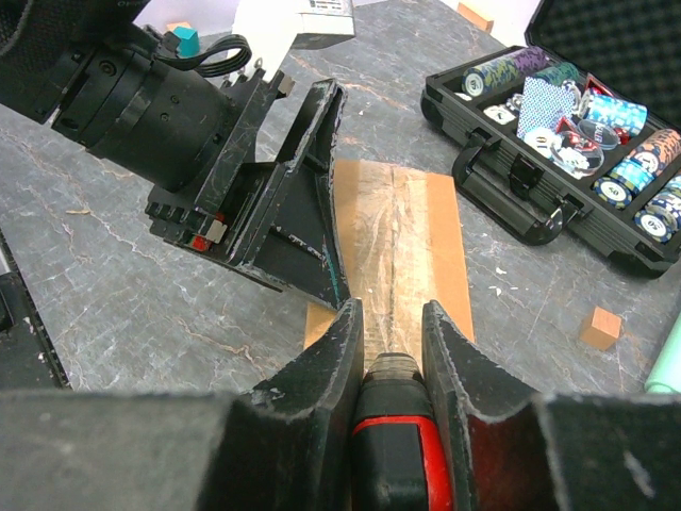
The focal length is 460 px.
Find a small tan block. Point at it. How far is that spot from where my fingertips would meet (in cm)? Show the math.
Where the fingertips would meet: pixel (396, 308), depth ≈ 15.0 cm
Small tan block: pixel (599, 332), depth ≈ 40.5 cm
Ahead = object depth - fingertip depth = 40.5 - 15.0 = 25.5 cm
Right of the fingertips ≈ 17.7 cm
Down from the fingertips ≈ 5.0 cm
Total distance = √(ahead² + right² + down²) = √(25.5² + 17.7² + 5.0²) = 31.4 cm
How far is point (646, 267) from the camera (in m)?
0.45
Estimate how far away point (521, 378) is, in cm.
38.8
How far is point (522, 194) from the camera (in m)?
0.51
